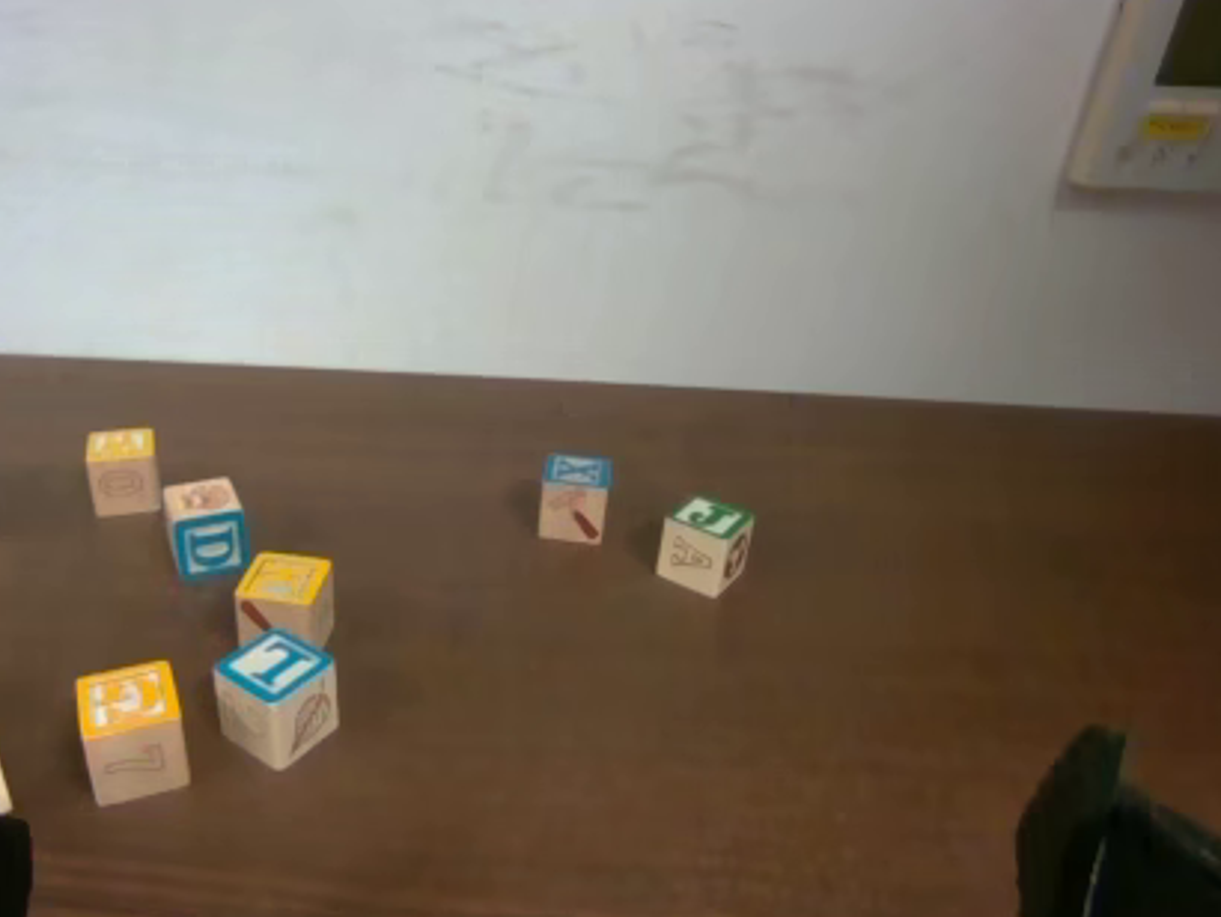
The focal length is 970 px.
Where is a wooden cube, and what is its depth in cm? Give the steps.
Pixel: (129, 698)
Edge pixels: (121, 671), (145, 794)
Span in pixels = √((145 − 121)² + (794 − 671)²) = 125 px
Physical span ≈ 4.0 cm
Depth = focal length × physical span / span in pixels = 970 × 4.0 / 125 = 31.0 cm
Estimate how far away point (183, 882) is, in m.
0.288
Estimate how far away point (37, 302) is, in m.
0.625
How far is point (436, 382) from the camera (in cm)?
62.9
